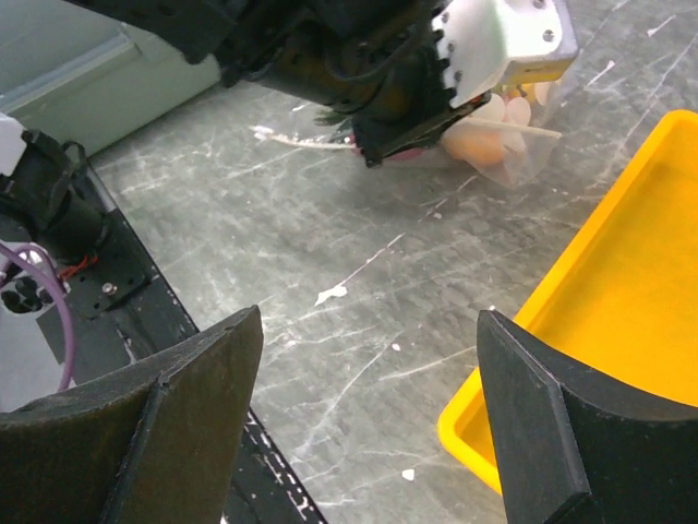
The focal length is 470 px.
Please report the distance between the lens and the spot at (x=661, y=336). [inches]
Around 15.1 inches.
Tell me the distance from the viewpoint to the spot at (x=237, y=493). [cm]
Somewhere near 40.1 centimeters.
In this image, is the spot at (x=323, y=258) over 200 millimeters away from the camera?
Yes.
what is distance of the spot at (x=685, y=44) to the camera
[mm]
515 millimeters or so.
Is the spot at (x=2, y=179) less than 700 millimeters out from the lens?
Yes.
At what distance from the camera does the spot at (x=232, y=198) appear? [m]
Looks like 0.541 meters.
